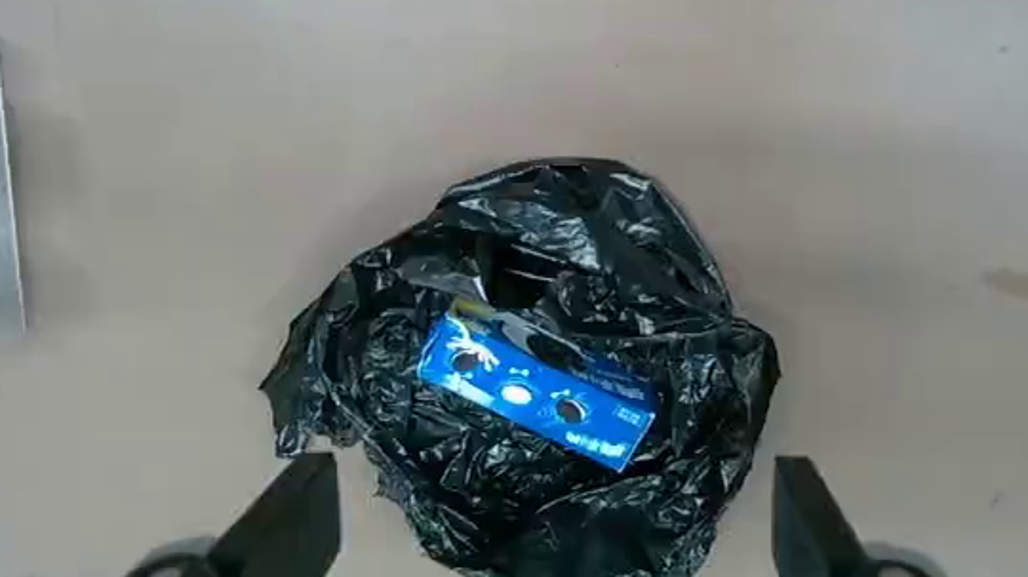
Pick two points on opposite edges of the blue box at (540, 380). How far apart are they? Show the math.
Real span ~ 17.8 cm
Edges: (431, 329), (646, 431)
Span in pixels = sqrt((646 - 431)**2 + (431 - 329)**2) = 238 px
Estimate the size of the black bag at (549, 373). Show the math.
Real span ~ 34.0 cm
Edges: (370, 251), (732, 498)
Span in pixels = sqrt((732 - 370)**2 + (498 - 251)**2) = 438 px
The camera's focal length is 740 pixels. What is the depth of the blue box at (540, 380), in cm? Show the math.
Depth = focal length * real span / span in pixels = 740 * 17.8 / 238 = 55.3 cm
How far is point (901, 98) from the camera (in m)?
0.570
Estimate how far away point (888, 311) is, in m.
0.611
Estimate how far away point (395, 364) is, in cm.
59.1
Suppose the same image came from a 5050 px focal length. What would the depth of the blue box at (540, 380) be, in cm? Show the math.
Depth = focal length * real span / span in pixels = 5050 * 17.8 / 238 = 377.7 cm
